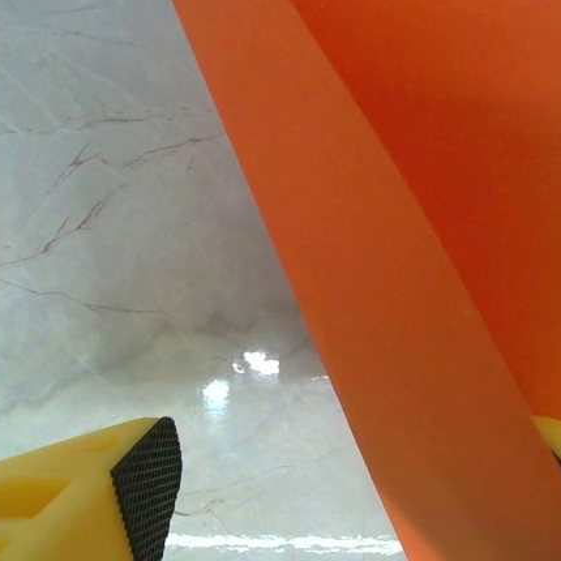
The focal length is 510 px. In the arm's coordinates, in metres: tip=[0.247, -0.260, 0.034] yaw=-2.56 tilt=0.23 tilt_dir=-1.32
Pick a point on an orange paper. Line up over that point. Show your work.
Orange paper: pixel (472, 170)
Where the gripper would land: (331, 391)
Gap right in the picture ≈ 0.028 m
Gap up in the picture ≈ 0.048 m
Picture right, in the arm's axes = (cos(yaw), sin(yaw)) = (cos(-2.56), sin(-2.56)) = (-0.836, -0.549)
Picture up, in the arm's axes = (-sin(yaw), cos(yaw)) = (0.549, -0.836)
Move = gap right · picture right + gap up · picture up = 0.028 · (-0.836, -0.549) + 0.048 · (0.549, -0.836) = (0.003, -0.056) m
New position = tip + move = (0.247, -0.260) + (0.003, -0.056) = (0.250, -0.316) m
Distance to move = √(0.003² + (-0.056)²) = 0.056 m
Already lined up (within 0.02 m)? 0.056 ≥ 0.02, so no
